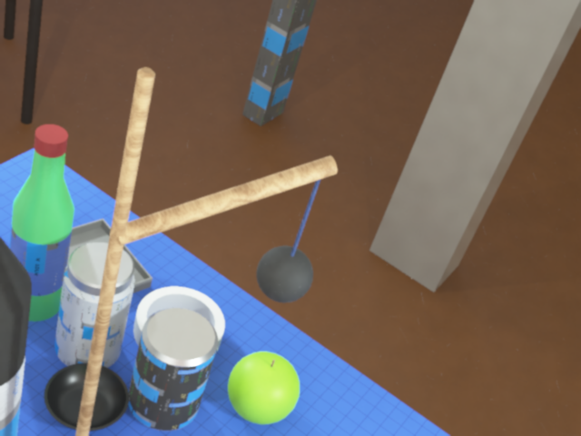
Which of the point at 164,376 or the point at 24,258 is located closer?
the point at 164,376

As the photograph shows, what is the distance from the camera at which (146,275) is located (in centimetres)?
107.3

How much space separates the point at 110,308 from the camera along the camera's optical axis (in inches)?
25.85

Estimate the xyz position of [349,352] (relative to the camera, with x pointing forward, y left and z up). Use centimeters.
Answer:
(198.2, -12.7, -28.8)

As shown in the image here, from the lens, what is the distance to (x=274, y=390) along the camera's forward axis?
929mm

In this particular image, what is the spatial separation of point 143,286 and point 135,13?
190.2 centimetres

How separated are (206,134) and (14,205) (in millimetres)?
1534

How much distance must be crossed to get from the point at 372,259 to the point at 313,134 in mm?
486

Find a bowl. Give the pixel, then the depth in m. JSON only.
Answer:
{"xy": [70, 394], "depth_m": 0.934}

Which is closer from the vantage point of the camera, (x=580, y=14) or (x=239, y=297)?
(x=239, y=297)

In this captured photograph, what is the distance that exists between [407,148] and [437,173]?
0.598m

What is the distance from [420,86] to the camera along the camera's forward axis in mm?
2910

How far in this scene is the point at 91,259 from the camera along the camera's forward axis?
905 millimetres

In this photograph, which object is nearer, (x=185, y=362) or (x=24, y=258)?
(x=185, y=362)

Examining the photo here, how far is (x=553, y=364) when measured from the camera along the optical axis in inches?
83.18

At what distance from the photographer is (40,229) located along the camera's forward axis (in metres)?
0.911

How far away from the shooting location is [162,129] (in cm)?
240.7

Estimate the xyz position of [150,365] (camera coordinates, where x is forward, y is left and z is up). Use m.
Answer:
(0.877, 0.133, -0.140)

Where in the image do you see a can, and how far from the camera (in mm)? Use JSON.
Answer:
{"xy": [172, 368], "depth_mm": 867}
